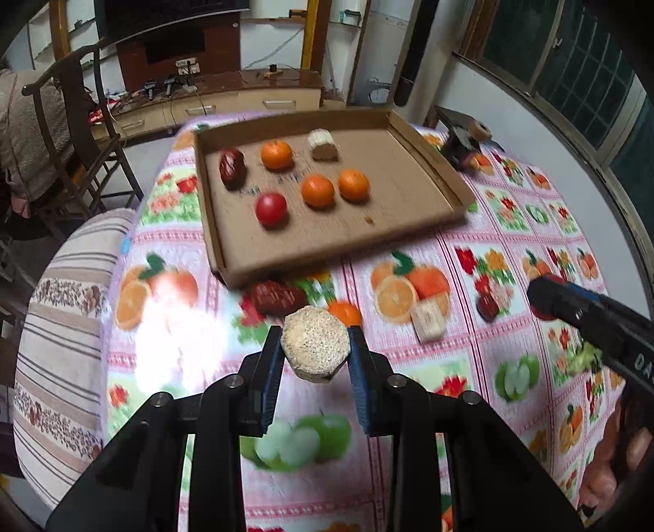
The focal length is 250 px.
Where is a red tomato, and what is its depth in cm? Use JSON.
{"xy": [271, 209], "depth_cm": 21.9}
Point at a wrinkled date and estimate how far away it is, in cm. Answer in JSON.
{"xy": [276, 300], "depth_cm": 18.7}
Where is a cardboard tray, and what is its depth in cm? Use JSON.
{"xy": [416, 191], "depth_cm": 29.6}
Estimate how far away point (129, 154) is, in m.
1.419
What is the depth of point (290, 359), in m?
0.102
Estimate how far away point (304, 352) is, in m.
0.100
